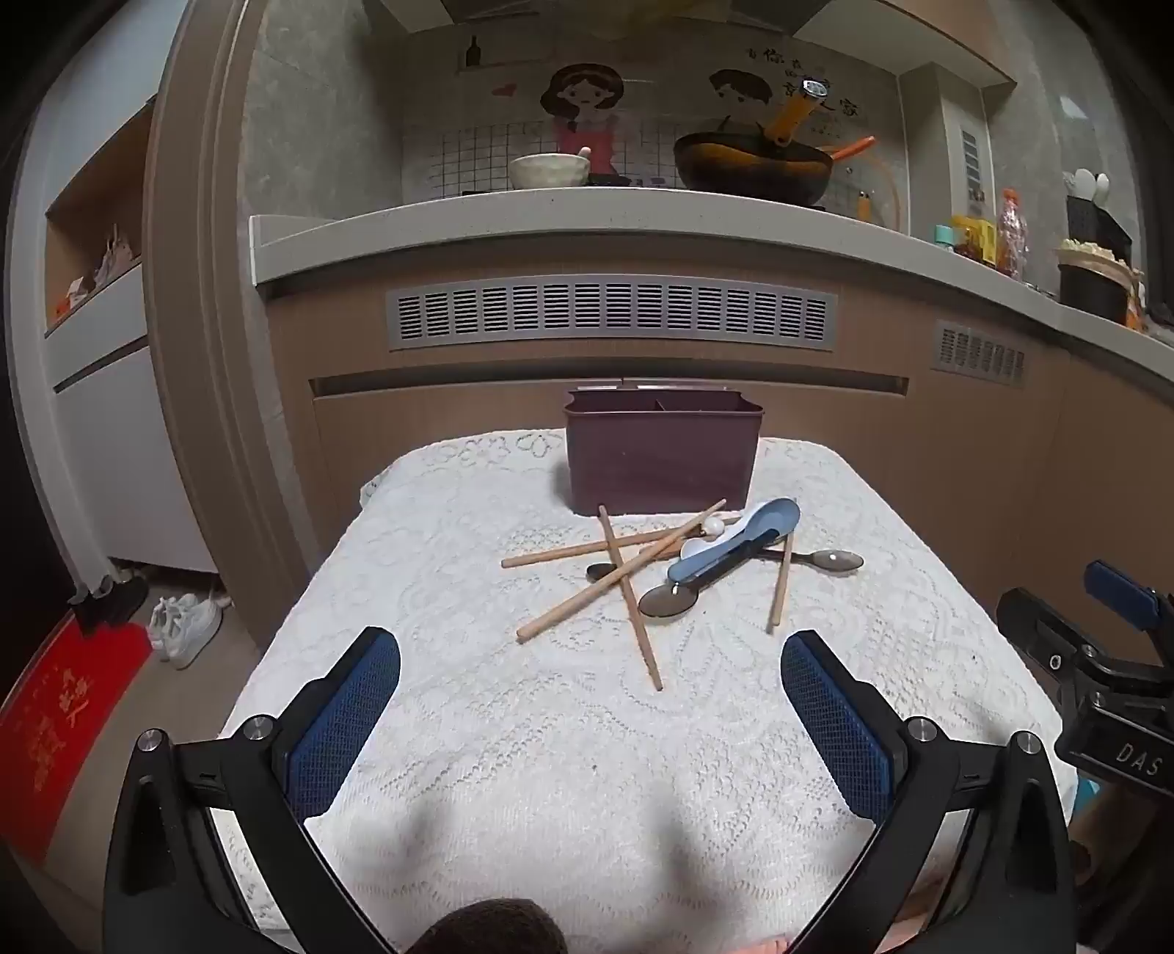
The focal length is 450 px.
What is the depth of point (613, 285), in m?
0.50
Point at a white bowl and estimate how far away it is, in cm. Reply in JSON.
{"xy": [544, 170], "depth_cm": 48.7}
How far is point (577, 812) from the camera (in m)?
0.19
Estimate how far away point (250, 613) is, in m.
0.59
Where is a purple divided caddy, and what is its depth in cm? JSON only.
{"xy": [642, 448], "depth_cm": 40.8}
